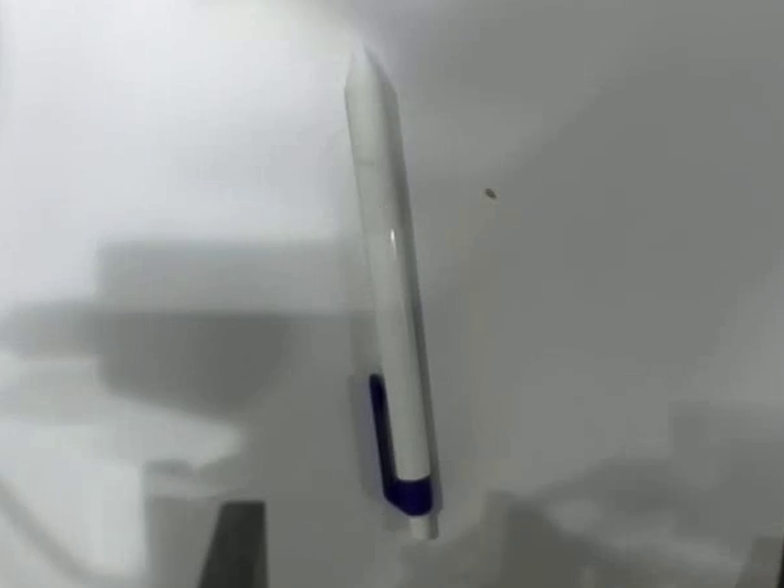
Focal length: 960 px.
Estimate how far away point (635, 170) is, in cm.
27.3
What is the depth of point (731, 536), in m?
0.32
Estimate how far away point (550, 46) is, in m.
0.26
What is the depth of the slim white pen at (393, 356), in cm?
28.2
